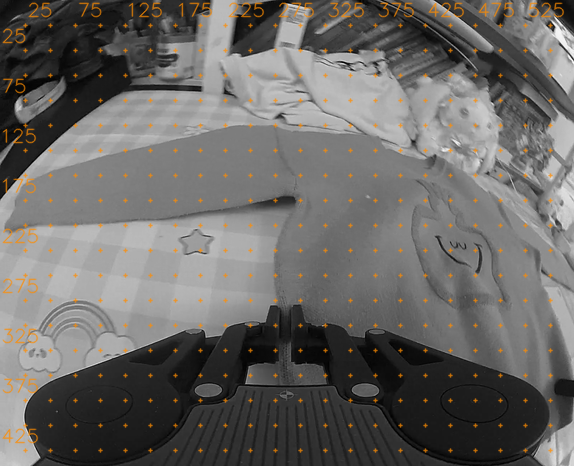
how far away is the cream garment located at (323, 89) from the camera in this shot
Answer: Roughly 37.8 cm.
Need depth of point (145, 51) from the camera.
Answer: It's 34.9 cm away.
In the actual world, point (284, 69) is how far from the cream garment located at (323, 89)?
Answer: It comes to 7.0 cm.
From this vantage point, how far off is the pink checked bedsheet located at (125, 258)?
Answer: I'd say 17.3 cm.
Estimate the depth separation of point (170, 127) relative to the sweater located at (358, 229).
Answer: It's 8.9 cm deeper.
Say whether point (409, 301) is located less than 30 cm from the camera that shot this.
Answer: Yes
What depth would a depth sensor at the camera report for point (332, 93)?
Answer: The depth is 38.3 cm.
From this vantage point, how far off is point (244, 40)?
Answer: Close to 40.1 cm.
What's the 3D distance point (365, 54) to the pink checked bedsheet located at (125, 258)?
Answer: They're about 50.6 cm apart.
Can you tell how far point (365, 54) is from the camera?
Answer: The depth is 39.2 cm.
